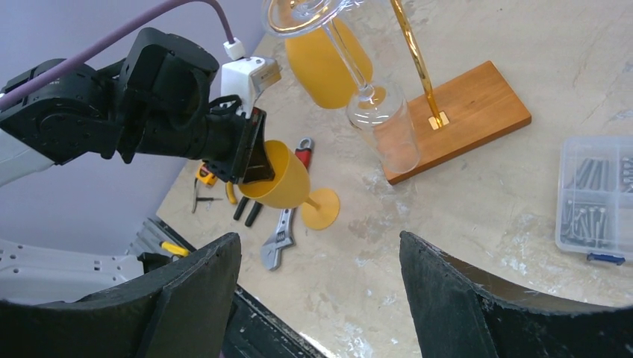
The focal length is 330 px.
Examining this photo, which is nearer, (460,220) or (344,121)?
(460,220)

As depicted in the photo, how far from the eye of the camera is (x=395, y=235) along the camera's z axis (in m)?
0.48

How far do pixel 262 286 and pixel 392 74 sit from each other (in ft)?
1.47

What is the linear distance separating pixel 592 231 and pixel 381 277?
0.25m

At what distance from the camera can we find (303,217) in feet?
1.87

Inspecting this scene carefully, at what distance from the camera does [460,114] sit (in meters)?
0.48

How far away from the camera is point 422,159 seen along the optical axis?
484 millimetres

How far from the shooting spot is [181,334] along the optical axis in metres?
0.09

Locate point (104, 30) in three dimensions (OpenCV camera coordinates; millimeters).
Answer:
(-427, -298, 625)

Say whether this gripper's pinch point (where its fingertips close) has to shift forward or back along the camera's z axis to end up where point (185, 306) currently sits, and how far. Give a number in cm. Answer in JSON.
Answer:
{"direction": "back", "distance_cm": 6.0}

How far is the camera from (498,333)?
6.6cm

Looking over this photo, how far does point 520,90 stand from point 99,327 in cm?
55.5

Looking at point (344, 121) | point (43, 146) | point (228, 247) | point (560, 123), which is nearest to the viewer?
point (228, 247)

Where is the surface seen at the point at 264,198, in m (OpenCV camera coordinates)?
(-0.074, 0.018, 0.413)

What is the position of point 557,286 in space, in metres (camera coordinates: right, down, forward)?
(0.267, 0.116, 0.363)

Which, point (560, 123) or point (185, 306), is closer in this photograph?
point (185, 306)

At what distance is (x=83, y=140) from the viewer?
0.927 feet

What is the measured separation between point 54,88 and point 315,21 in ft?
0.73

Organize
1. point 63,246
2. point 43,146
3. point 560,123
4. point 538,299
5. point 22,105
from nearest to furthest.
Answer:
point 538,299, point 22,105, point 43,146, point 560,123, point 63,246

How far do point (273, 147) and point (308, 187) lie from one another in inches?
2.98

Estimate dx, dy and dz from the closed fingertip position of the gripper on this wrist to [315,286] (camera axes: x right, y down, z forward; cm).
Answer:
(-0.9, 13.6, 36.2)

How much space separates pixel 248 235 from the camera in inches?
24.42

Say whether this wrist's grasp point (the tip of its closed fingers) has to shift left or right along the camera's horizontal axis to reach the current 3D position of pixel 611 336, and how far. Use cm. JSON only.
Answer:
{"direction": "right", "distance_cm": 4.2}

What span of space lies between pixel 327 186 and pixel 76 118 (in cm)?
37.9

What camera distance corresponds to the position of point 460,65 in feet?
1.77

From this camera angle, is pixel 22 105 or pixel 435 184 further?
pixel 435 184

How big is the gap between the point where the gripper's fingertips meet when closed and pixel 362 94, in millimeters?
189
